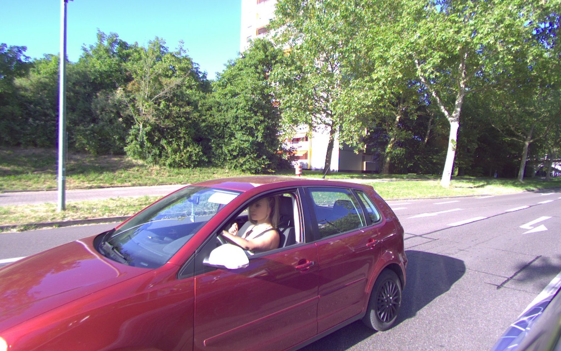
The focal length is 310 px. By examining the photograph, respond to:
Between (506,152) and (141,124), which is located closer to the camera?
(141,124)

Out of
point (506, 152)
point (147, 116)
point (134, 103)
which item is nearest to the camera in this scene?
point (147, 116)

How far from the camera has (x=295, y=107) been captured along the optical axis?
70.8 ft

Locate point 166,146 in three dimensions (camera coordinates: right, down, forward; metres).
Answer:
(-7.08, -1.75, 18.93)

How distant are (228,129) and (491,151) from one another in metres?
44.2

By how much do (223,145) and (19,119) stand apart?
11.7 metres

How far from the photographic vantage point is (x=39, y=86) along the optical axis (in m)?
19.7

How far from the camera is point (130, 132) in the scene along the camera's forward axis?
18.8 metres

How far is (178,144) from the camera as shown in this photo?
20241 millimetres

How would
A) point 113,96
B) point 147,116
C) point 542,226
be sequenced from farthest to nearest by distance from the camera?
point 113,96 > point 147,116 > point 542,226

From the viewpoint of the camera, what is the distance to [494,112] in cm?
3644

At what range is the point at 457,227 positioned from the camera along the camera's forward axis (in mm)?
8708

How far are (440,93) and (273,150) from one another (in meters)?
12.8

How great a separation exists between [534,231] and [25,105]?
24079 millimetres

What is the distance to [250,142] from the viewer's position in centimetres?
2189

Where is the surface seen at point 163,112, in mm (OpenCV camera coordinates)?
(-7573, -3880, 19772)

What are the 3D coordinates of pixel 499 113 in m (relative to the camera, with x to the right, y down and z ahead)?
(25.02, -6.81, 36.16)

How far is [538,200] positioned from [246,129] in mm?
17985

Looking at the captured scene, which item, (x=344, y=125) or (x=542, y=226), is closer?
(x=542, y=226)

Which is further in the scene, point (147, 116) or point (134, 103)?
point (134, 103)

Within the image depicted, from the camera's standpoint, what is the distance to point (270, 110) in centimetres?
2410

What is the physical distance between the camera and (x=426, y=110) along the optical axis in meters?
42.3

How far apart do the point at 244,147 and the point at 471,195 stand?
15.3 metres
